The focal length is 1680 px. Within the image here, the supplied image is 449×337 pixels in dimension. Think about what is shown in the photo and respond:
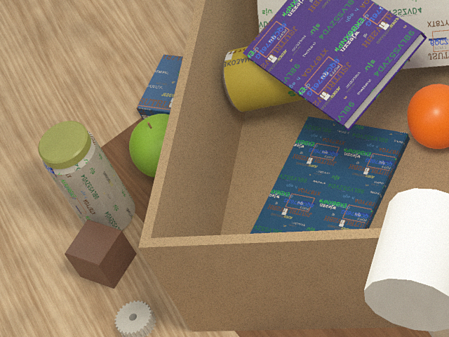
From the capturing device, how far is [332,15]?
1.872 m

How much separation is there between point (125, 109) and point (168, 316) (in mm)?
330

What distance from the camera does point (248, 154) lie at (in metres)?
1.998

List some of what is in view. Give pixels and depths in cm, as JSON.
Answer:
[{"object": "block", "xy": [100, 253], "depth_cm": 191.7}, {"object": "jar", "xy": [85, 175], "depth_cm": 190.4}]

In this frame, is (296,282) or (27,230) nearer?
(296,282)

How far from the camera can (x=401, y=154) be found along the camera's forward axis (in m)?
1.920

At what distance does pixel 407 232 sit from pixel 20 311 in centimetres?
75.2

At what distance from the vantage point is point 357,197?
6.210 ft

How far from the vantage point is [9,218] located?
206.6 cm

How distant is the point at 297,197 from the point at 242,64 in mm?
165

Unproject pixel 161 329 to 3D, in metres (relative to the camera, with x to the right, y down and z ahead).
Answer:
(-0.071, 0.181, 1.889)

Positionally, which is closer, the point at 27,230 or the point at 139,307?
the point at 139,307

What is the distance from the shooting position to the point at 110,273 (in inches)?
76.02

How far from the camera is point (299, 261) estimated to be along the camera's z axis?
1716 millimetres

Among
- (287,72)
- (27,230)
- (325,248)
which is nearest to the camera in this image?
(325,248)

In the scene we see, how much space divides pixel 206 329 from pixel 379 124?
0.321m

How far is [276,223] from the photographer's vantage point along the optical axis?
1908 mm

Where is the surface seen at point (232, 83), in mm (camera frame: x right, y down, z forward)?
(9, -97, 1934)
